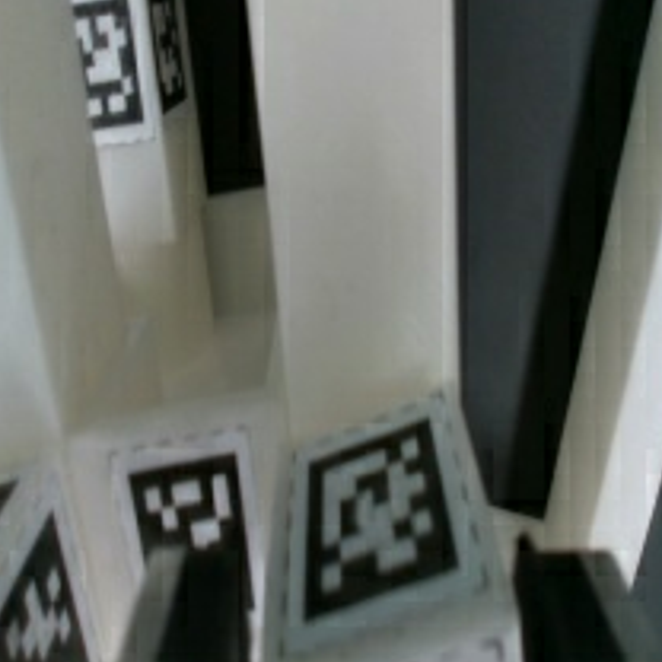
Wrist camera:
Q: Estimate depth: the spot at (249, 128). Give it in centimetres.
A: 18 centimetres
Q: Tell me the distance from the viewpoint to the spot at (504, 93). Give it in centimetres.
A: 17 centimetres
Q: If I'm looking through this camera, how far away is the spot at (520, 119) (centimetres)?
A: 18 centimetres
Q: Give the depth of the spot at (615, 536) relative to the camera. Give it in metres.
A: 0.18 metres
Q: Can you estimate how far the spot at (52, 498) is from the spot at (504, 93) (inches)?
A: 6 inches
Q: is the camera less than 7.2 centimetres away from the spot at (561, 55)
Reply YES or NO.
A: NO
